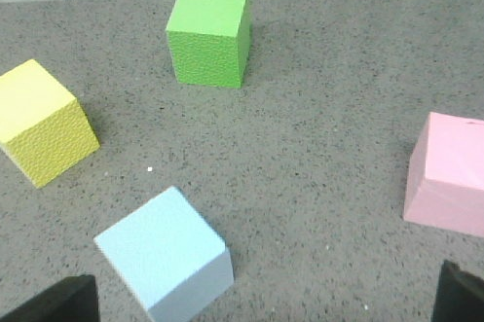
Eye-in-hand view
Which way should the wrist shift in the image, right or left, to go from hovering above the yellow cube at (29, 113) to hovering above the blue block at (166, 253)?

right

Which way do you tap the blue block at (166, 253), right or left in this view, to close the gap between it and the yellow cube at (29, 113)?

left

